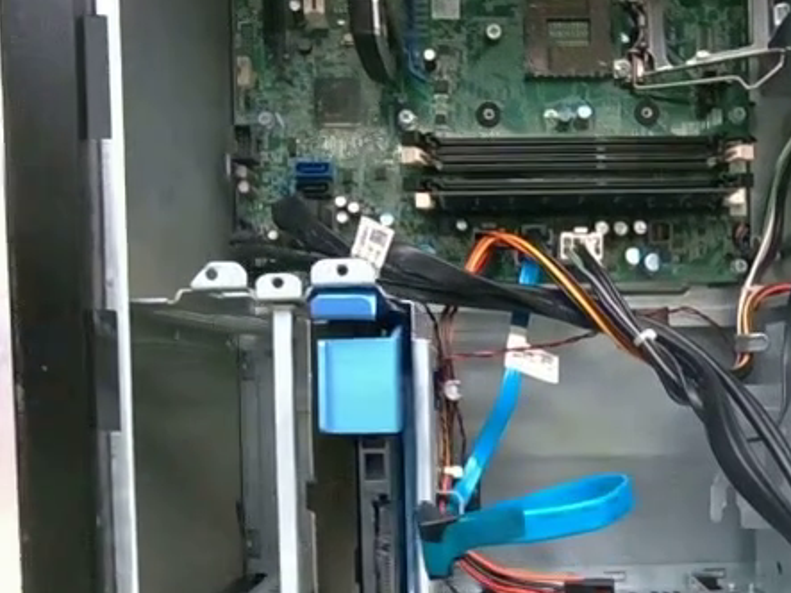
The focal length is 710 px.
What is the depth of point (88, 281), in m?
0.18
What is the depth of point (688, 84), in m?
0.32
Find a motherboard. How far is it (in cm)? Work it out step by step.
Position in the image: (447, 99)
Endpoints: (236, 124), (752, 124)
Apparent size = 752 - 236 = 516 px
Real size: about 24.2 cm
Distance from the camera = focal length * real size / apparent size = 710 * 24.2 / 516 = 33.3 cm
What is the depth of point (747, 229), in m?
0.33
